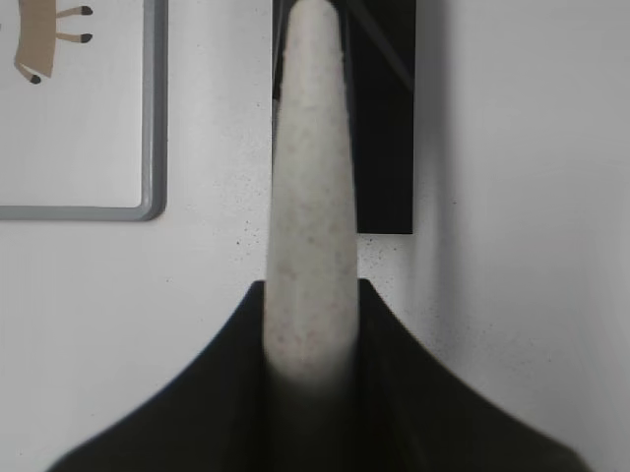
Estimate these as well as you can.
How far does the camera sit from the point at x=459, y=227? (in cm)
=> 26.3 cm.
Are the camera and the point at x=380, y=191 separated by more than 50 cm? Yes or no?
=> No.
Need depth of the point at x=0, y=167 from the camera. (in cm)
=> 28.9 cm.
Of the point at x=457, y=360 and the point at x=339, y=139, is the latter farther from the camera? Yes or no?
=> No.
